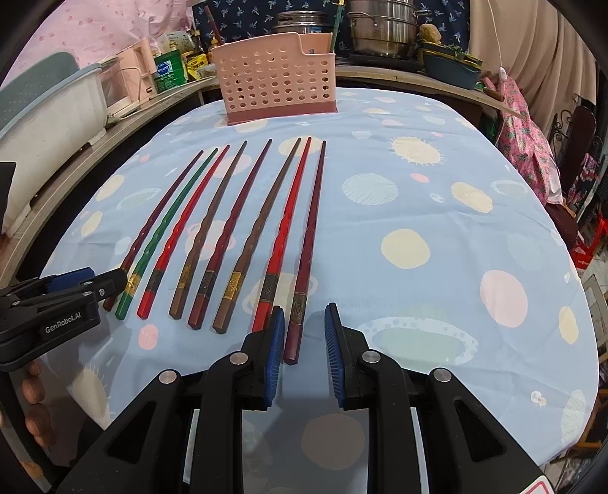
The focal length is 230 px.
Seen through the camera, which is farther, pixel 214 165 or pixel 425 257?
pixel 214 165

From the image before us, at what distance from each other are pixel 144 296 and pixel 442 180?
0.281 m

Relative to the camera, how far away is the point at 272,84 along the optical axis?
0.286 m

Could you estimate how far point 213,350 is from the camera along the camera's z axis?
12.0 cm

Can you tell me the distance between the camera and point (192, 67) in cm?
71.8

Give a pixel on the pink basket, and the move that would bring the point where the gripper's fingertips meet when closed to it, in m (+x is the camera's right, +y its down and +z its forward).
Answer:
(277, 79), offset (-0.043, -0.298, 0.148)

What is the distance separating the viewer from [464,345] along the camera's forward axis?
10.5cm

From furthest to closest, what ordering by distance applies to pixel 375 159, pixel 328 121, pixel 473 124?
pixel 473 124, pixel 328 121, pixel 375 159

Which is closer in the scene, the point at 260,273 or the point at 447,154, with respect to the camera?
the point at 260,273

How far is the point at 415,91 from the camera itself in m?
0.568

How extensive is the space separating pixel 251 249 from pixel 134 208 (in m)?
0.182

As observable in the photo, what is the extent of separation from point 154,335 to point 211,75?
0.968 m

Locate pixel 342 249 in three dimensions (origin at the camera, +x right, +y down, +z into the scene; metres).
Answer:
(0.025, -0.004, 0.157)

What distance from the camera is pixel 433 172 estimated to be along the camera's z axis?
0.679 feet

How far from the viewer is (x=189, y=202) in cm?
20.5

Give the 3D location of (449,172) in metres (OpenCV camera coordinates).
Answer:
(0.154, -0.088, 0.206)

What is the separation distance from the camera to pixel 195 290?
144mm

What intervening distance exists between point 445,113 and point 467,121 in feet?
0.164
